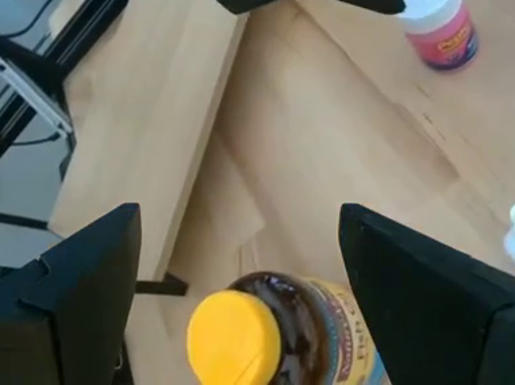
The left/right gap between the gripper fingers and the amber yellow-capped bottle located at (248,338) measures 9 mm to the right.
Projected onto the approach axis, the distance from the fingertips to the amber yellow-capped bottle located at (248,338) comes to 59 mm.
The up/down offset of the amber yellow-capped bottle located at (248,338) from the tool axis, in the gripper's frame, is 96 mm down.
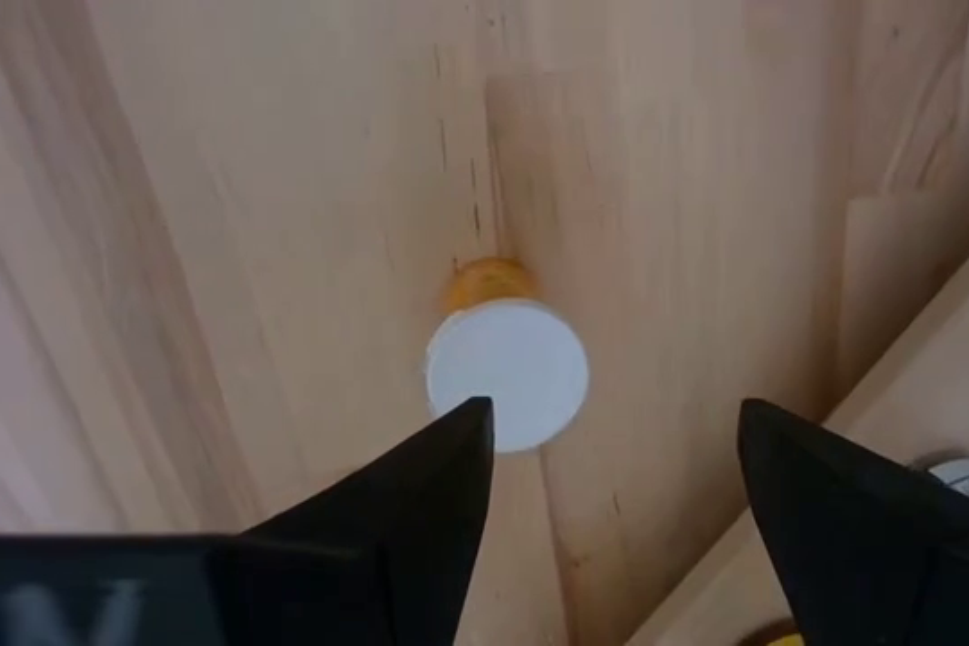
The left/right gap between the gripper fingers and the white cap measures 29 mm to the left.
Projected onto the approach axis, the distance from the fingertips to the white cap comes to 48 mm.
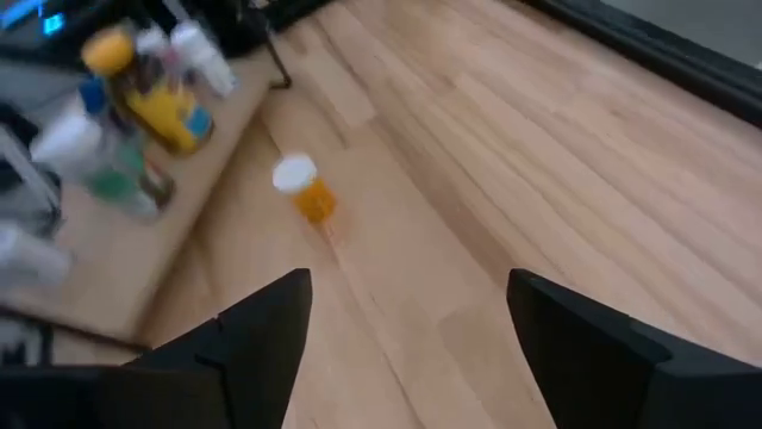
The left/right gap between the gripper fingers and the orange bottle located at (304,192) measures 84 mm to the left.
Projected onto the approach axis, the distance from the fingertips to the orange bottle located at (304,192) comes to 266 mm.
